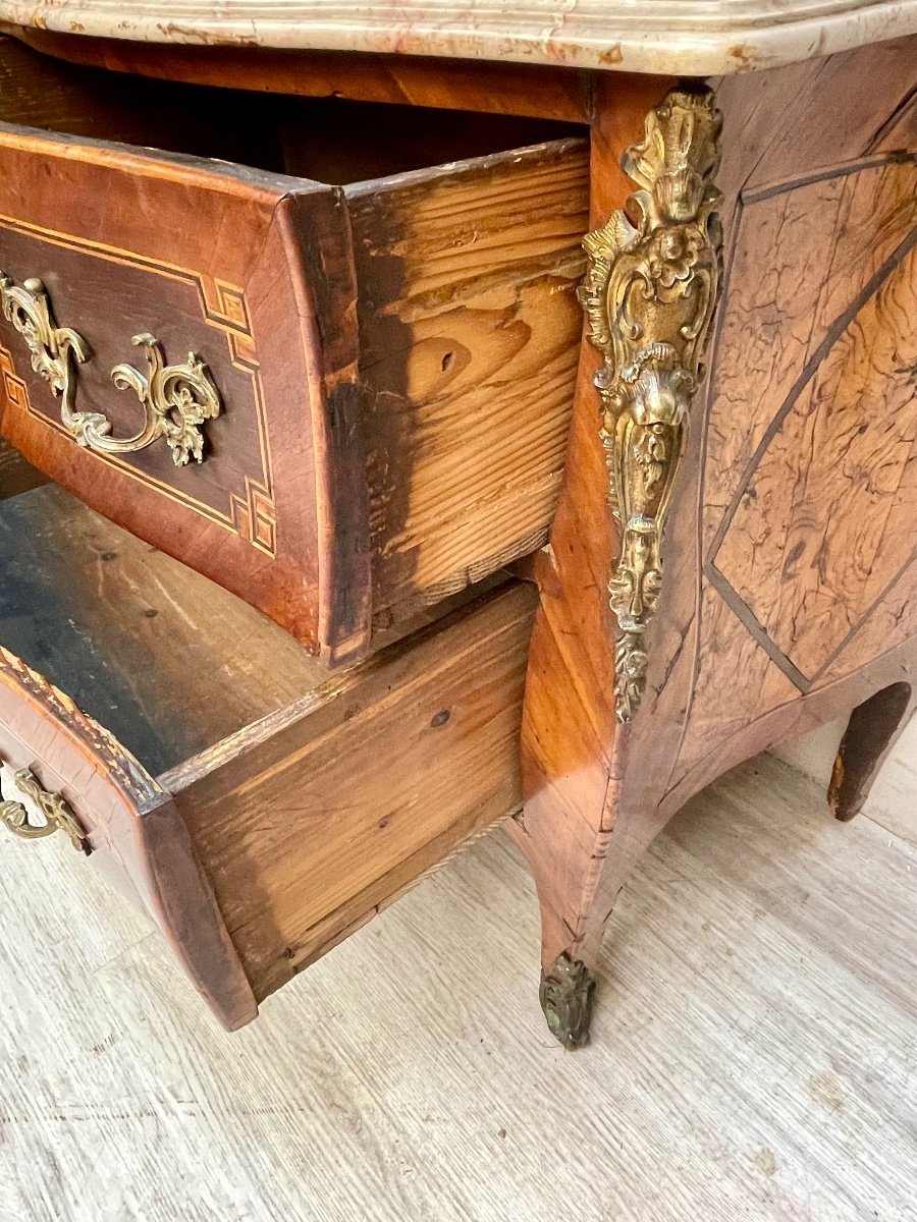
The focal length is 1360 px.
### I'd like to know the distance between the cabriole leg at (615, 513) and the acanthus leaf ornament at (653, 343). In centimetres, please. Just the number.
13.8

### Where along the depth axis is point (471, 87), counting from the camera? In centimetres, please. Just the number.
86.1

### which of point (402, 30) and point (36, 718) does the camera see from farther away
point (36, 718)

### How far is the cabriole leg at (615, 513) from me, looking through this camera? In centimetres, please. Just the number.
93.4

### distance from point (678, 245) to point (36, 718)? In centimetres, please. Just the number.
52.7

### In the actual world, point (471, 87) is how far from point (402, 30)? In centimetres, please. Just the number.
8.2

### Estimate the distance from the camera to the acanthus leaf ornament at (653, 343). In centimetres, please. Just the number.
83.7

